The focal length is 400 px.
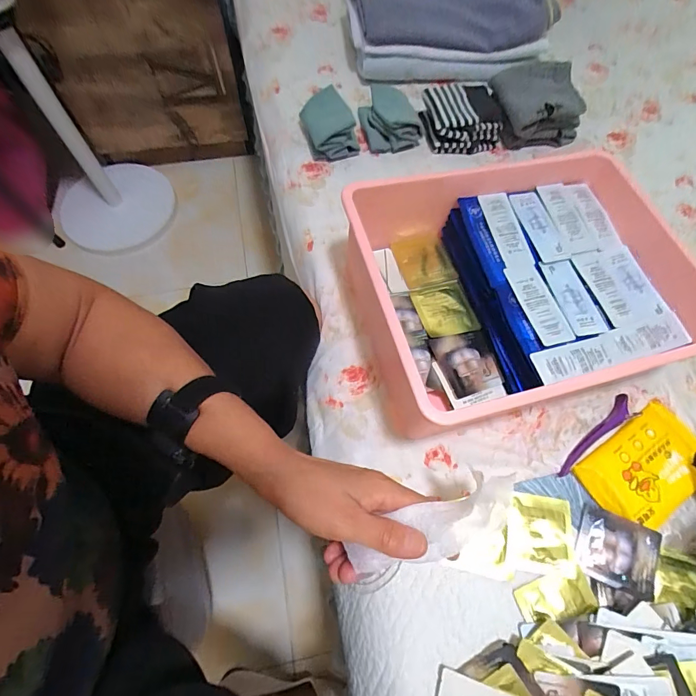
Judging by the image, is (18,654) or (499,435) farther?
(499,435)

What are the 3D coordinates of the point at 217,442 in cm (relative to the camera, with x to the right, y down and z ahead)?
(-9.6, 7.0, 29.5)

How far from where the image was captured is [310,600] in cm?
73.7

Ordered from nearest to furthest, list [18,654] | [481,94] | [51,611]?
[18,654] < [51,611] < [481,94]

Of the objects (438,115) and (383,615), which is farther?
(438,115)

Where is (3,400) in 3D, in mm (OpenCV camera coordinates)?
(-211, 32, 245)

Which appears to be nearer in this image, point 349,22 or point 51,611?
point 51,611

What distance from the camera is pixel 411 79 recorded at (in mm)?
598

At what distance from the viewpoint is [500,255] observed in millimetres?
408

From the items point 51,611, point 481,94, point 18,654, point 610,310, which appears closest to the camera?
point 18,654

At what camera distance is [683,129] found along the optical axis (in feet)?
1.951

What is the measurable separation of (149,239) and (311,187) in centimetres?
75.8

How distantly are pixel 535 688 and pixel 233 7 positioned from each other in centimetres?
100.6

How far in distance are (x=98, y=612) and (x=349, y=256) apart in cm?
41.2

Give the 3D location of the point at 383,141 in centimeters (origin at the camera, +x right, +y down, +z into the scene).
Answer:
(4.8, -27.5, 53.3)

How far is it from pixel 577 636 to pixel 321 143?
57.5 centimetres

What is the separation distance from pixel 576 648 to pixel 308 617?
1.768 ft

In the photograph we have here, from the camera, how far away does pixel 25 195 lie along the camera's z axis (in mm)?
952

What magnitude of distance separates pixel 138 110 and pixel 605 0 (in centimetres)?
101.6

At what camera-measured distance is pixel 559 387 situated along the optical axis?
305mm

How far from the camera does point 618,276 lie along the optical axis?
411 millimetres

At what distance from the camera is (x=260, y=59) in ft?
2.156

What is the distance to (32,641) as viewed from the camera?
0.776ft
